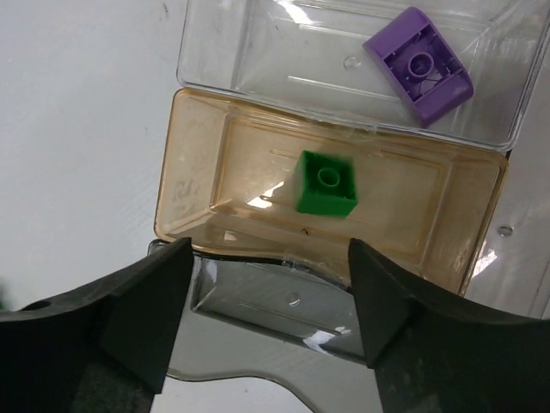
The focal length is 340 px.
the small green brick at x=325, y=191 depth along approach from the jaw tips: 4.8 cm
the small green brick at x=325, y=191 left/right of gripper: right
